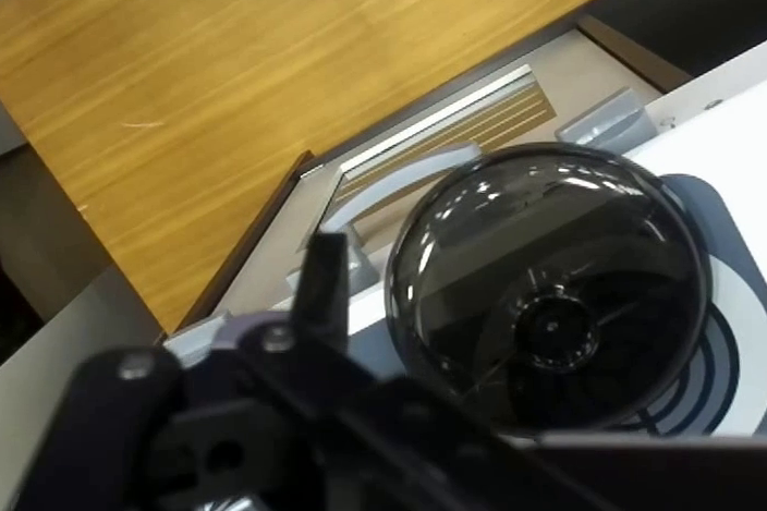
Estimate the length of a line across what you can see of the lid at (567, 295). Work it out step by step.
Actual span ≈ 12.1 cm
Edges: (421, 202), (681, 368)
Apparent span = sqrt((681 - 421)^2 + (368 - 202)^2) = 308 px
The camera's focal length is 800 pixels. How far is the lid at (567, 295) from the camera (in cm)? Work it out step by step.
Distance from the camera = focal length * actual span / apparent span = 800 * 12.1 / 308 = 31.4 cm
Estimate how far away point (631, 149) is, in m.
0.32
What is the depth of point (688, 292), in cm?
29.6
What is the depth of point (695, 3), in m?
0.70
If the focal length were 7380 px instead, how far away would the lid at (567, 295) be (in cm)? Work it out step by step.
Distance from the camera = focal length * actual span / apparent span = 7380 * 12.1 / 308 = 289.9 cm
